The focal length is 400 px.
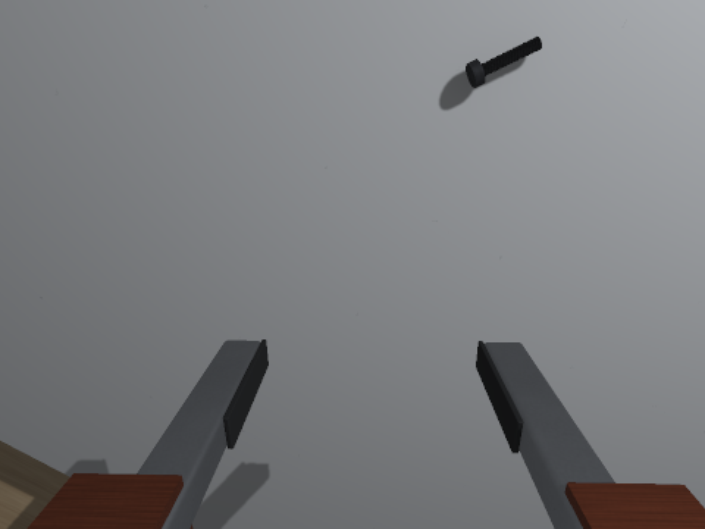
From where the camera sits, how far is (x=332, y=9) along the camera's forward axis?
0.181 m

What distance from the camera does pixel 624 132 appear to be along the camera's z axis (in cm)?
19.4

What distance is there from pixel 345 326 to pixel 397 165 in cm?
10.0

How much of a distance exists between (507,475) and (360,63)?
0.280 metres

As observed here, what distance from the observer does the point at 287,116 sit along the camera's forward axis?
0.198 m

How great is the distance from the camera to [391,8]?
0.589ft

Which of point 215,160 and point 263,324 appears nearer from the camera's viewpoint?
point 215,160

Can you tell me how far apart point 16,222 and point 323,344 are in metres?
0.186

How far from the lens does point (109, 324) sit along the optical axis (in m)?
0.246

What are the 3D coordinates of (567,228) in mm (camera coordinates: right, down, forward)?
(117, -19, 213)

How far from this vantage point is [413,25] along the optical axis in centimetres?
18.2

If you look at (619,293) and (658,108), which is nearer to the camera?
(658,108)

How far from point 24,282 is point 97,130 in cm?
10.8

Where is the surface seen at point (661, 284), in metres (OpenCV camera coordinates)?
(0.175, 0.012, 0.222)

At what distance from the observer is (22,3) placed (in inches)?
7.30

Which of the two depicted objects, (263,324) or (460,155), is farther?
(263,324)

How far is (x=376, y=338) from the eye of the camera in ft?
0.794
